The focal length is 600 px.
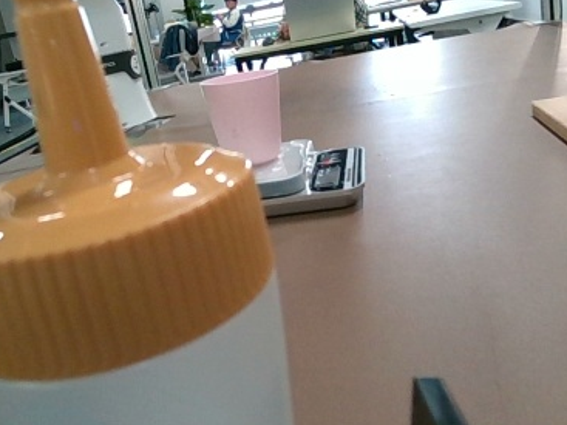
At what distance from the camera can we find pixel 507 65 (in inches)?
42.20

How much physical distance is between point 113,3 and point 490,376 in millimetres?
994

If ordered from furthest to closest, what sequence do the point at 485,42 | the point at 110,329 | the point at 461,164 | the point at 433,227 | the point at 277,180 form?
1. the point at 485,42
2. the point at 461,164
3. the point at 277,180
4. the point at 433,227
5. the point at 110,329

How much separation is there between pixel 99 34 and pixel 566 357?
99.3 cm

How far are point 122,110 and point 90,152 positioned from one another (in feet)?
3.485

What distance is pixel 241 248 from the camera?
105 millimetres

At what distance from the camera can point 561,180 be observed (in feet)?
1.644

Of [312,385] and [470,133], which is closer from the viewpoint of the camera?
[312,385]

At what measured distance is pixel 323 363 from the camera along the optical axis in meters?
0.316

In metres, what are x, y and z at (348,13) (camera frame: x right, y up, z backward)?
(0.300, 0.924, -2.712)

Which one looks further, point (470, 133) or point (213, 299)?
point (470, 133)

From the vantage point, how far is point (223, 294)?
102 millimetres

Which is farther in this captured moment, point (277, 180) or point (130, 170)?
point (277, 180)

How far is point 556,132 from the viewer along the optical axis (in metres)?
0.617

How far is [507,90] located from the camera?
88.1cm

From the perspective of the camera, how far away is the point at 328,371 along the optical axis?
1.014 feet

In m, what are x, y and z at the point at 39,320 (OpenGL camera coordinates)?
(-0.037, -0.016, -0.092)

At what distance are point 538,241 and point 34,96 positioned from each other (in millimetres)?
370

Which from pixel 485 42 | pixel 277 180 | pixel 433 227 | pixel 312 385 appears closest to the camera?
pixel 312 385

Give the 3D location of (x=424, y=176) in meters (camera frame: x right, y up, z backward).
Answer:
(0.134, 0.034, -0.570)

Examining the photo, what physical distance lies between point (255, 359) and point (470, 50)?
139.8cm

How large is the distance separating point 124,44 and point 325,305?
0.872m

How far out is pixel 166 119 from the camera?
1.198m
